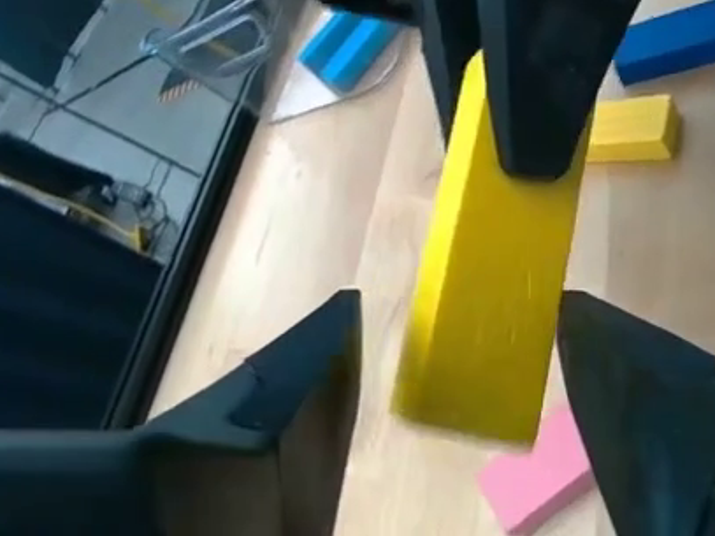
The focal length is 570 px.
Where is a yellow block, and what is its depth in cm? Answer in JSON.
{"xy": [473, 371], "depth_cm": 10.1}
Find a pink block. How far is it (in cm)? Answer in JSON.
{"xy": [534, 482], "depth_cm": 19.6}
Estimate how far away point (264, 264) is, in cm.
37.6
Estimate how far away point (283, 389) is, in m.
0.07
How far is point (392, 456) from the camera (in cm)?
25.0
